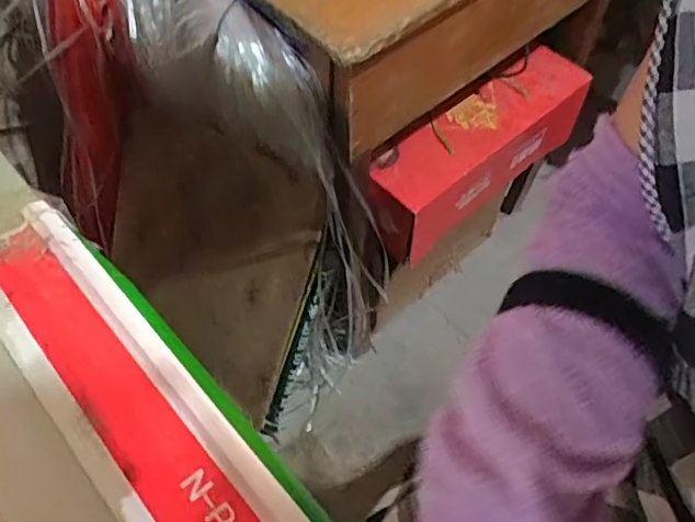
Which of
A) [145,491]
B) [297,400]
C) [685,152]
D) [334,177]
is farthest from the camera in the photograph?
[297,400]

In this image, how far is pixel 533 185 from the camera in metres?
1.295

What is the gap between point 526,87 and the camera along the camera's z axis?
990 millimetres

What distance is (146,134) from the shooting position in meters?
0.905

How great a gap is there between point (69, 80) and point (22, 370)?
0.580 meters

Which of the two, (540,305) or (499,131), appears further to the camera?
(499,131)

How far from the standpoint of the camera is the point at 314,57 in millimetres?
659

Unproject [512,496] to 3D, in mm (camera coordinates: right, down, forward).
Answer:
(65, 92, 245)

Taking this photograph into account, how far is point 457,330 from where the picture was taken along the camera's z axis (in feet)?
4.137

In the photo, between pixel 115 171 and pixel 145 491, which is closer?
pixel 145 491

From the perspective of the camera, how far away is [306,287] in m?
0.943

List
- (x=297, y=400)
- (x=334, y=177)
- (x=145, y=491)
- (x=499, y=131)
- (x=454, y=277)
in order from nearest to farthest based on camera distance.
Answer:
1. (x=145, y=491)
2. (x=334, y=177)
3. (x=499, y=131)
4. (x=297, y=400)
5. (x=454, y=277)

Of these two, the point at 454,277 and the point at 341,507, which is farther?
the point at 454,277

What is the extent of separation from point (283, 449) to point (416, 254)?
0.446m

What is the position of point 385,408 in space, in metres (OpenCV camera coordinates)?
(0.069, 0.270, 1.145)

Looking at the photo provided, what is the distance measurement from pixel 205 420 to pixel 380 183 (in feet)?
1.662

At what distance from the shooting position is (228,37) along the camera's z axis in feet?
2.260

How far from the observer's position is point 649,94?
10.43 inches

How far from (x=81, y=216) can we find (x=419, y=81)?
0.636 meters

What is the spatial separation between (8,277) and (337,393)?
0.724m

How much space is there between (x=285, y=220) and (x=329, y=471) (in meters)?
0.433

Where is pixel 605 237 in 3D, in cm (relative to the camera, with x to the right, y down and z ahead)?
(12.2, -1.1, 29.6)

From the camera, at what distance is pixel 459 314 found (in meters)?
1.278
